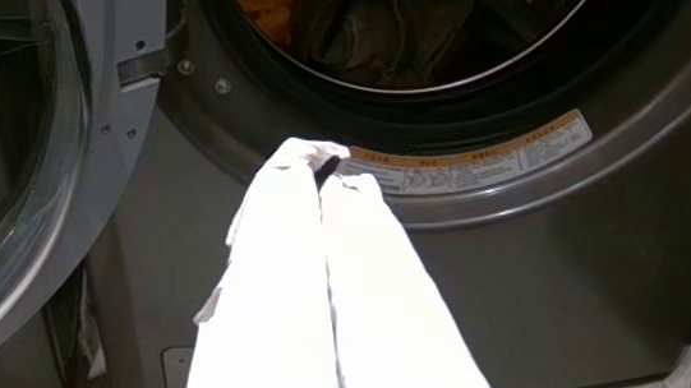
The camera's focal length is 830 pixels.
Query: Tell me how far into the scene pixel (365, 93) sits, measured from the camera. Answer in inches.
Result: The estimated depth of pixel (365, 93) from the camera is 32.6 in.
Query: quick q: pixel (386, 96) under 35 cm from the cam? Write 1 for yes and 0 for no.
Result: 0
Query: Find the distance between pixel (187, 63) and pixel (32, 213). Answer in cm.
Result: Taking depth into account, pixel (187, 63) and pixel (32, 213) are 18.5 cm apart.
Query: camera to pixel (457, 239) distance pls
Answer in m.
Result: The range from the camera to pixel (457, 239) is 0.812 m.
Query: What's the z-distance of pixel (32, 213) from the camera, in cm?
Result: Pixel (32, 213) has a depth from the camera of 57.8 cm.
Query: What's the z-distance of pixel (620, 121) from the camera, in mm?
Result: The camera is separated from pixel (620, 121) by 800 mm.
